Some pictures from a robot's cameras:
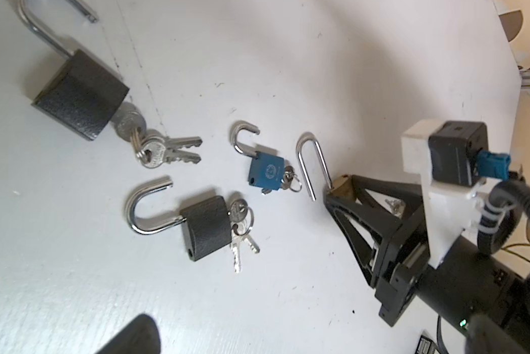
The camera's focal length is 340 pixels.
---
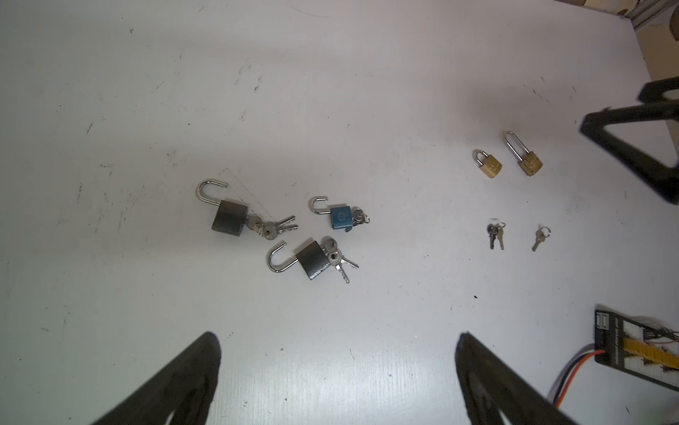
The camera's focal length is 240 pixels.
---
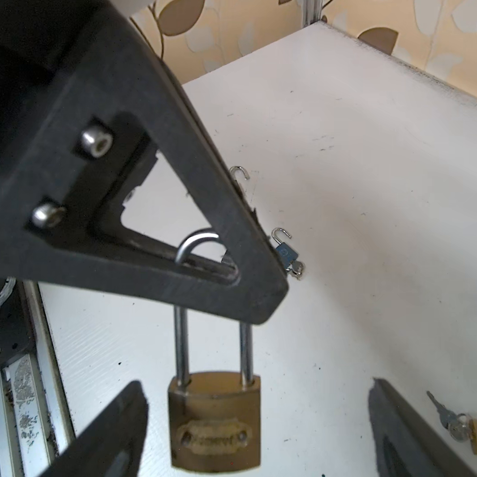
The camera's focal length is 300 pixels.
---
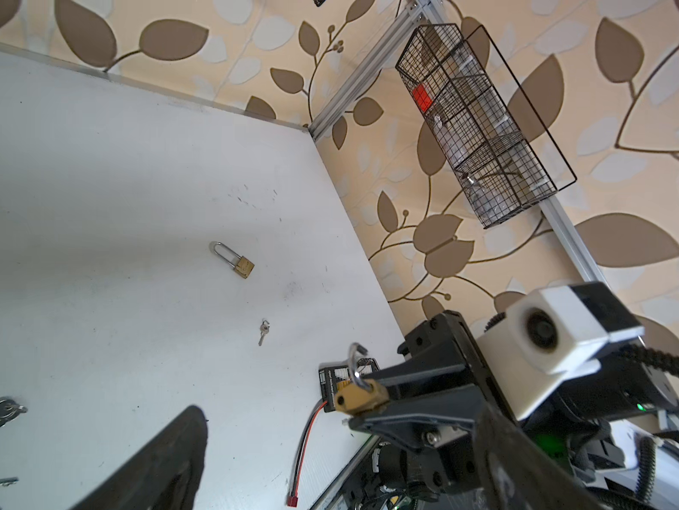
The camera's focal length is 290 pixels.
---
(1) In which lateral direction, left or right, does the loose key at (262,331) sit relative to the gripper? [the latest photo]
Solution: Left.
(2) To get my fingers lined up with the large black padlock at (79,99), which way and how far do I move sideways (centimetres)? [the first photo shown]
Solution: 11.1cm to the left.
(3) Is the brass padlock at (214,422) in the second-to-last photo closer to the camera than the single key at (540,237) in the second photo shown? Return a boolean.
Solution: True
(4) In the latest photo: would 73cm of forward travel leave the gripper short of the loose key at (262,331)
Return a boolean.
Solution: False
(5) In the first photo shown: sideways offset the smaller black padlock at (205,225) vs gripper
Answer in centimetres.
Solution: 6.7cm to the left.
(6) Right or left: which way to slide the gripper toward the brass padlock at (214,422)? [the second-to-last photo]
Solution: Left.
